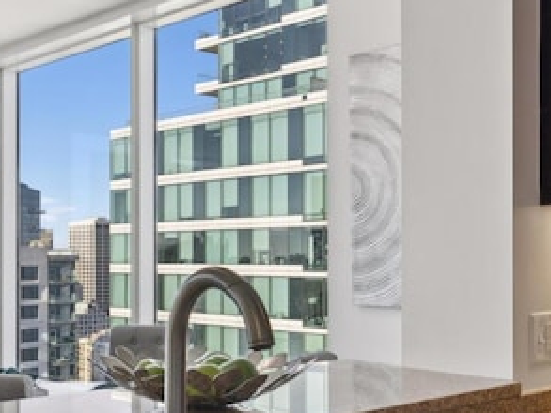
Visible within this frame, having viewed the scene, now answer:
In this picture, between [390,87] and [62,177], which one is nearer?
[390,87]

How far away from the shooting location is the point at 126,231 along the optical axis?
15.7ft

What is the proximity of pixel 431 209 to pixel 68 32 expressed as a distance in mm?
3650

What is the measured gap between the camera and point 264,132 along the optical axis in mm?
4113

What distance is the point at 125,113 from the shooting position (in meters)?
4.84

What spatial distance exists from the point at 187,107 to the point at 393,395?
3.11 metres

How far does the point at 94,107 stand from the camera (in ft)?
16.8

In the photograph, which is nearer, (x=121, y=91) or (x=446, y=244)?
(x=446, y=244)

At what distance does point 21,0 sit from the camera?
15.1 feet

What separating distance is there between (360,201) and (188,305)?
7.90 ft

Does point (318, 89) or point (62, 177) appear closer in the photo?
point (318, 89)

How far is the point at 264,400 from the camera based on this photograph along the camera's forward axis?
5.23 feet

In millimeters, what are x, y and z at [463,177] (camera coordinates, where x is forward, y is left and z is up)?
(1933, -441, 66)

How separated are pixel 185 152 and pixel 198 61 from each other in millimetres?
510

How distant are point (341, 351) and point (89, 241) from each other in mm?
2265

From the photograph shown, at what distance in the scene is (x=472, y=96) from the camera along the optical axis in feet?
6.34

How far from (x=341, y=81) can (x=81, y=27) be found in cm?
206

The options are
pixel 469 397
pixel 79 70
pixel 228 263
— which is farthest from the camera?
pixel 79 70

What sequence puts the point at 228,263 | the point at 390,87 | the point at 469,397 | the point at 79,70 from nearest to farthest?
the point at 469,397
the point at 390,87
the point at 228,263
the point at 79,70

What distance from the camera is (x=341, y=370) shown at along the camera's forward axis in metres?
1.97

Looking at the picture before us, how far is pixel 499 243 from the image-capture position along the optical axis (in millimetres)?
1846

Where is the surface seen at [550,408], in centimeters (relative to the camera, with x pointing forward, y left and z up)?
(190, -64, -48)

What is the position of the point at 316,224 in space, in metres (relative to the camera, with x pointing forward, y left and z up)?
(3.83, -0.19, -0.09)
